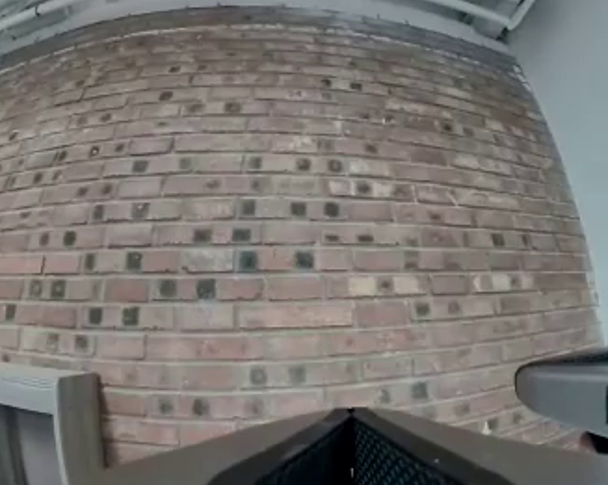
Identify the one closer to the camera: point (538, 136) or the brick wall @ (222, 179). Answer: brick wall @ (222, 179)
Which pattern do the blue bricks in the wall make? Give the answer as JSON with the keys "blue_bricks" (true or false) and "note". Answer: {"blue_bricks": false, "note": "The bricks are mostly reddish-brown, with scattered dark ones and a few pale ones, not blue."}
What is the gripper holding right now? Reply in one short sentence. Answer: The gripper doesn't appear to be holding anything.
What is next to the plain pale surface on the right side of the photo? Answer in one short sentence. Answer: The brick wall is next to the plain pale surface.
Seen from the camera, which is farther off, point (350, 125) or point (276, 227)? Answer: point (350, 125)
In this image, which is closer: point (497, 333) or point (354, 67)? Answer: point (497, 333)
